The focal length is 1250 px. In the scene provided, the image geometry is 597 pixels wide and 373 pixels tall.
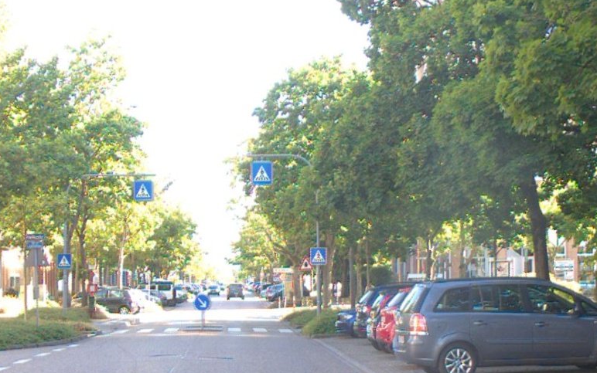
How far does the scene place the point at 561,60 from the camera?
15.8m

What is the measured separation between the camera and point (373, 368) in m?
24.4

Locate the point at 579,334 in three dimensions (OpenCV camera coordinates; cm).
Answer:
(463, 233, 2051)

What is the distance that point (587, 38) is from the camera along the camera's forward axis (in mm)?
15937

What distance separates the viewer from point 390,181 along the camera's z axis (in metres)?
40.9

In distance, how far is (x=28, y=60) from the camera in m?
41.8

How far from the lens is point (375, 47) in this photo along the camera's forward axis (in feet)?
120

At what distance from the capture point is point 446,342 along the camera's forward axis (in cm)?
2024

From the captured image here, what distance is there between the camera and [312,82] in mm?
60781

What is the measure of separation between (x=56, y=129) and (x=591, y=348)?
23.8 m

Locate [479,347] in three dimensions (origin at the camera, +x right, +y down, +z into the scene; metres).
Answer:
(2.97, 2.51, 20.40)

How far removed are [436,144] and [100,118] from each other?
2883 centimetres

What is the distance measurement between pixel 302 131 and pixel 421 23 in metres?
34.4

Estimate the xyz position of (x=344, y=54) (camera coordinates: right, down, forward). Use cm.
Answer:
(235, -642, 6485)

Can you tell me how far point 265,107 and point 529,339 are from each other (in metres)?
43.4

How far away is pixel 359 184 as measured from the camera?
39.8m

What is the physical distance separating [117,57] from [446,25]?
2903cm
